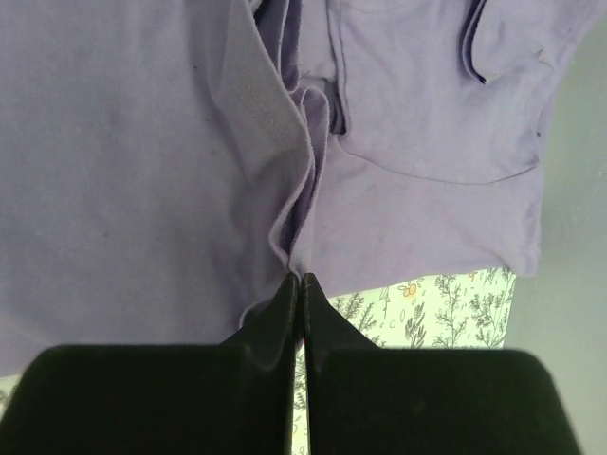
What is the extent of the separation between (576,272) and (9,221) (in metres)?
0.42

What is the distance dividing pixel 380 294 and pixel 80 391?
10.49 inches

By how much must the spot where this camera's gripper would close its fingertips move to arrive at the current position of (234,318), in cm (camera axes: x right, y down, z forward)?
(-3.8, 3.1, 6.3)

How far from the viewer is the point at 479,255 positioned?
1.033ft

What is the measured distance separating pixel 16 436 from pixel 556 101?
1.387 feet

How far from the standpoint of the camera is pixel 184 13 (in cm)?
17.0

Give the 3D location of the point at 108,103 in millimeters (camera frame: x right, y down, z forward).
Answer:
(-88, -58, 167)

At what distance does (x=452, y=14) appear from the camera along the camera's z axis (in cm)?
24.1

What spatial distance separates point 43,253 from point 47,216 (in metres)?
0.02

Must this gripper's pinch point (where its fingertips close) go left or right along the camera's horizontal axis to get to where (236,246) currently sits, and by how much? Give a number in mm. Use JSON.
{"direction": "left", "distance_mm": 35}

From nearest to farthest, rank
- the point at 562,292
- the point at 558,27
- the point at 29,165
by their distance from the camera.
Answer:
the point at 29,165, the point at 558,27, the point at 562,292

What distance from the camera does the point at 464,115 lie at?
269 millimetres

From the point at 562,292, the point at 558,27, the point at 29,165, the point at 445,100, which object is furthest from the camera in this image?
the point at 562,292

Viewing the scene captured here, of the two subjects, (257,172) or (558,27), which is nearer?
(257,172)

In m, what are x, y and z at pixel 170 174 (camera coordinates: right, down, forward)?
(-0.065, -0.028, 0.182)

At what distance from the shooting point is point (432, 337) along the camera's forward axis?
0.33 m

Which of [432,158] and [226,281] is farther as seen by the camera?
[432,158]

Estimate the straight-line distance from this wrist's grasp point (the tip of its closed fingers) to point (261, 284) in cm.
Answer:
5.8

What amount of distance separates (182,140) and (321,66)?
0.09 metres

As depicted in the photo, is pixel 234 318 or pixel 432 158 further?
pixel 432 158

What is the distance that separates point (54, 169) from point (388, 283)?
21.8 centimetres

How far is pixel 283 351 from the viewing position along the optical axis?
73 millimetres

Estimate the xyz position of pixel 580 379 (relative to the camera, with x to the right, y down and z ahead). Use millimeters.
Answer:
(257, 137, 341)

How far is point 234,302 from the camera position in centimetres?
21.0

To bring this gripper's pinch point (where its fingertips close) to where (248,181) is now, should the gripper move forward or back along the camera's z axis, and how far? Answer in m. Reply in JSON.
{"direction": "forward", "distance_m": 0.048}

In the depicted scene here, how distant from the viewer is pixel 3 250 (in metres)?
0.16

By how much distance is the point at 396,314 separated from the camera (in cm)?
29.7
